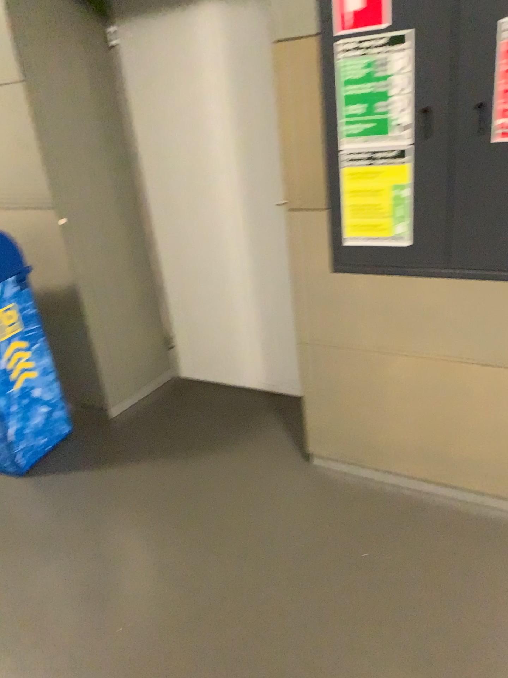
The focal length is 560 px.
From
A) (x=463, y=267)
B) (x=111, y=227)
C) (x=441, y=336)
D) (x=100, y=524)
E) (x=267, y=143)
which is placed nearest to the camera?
(x=463, y=267)

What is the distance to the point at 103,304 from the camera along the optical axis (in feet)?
8.84

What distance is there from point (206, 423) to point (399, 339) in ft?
3.86

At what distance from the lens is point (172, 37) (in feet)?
7.95

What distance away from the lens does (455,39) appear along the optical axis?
58.3 inches

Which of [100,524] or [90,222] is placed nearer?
[100,524]

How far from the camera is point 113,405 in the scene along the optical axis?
2.88 meters

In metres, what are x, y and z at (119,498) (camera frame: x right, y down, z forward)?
(-0.55, 0.68, 2.30)

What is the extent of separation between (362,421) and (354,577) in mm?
573

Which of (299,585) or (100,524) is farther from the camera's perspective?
(100,524)

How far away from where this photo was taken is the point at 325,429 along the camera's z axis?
226cm

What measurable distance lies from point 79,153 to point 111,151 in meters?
0.19

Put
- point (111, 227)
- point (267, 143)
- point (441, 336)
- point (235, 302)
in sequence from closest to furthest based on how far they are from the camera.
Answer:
point (441, 336) < point (267, 143) < point (111, 227) < point (235, 302)

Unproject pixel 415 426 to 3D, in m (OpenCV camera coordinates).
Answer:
(0.59, 0.34, 2.04)

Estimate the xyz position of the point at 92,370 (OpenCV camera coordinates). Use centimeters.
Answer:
(-80, 20, 281)

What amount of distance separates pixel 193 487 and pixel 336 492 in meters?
0.58

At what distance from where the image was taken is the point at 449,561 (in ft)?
5.96

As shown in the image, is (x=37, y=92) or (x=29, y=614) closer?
(x=29, y=614)

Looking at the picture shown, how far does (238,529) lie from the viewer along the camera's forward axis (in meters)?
2.06

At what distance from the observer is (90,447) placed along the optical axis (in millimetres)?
2652

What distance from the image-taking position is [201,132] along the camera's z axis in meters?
2.54

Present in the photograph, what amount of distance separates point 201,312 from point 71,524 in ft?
4.09

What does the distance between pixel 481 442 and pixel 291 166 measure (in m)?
1.18
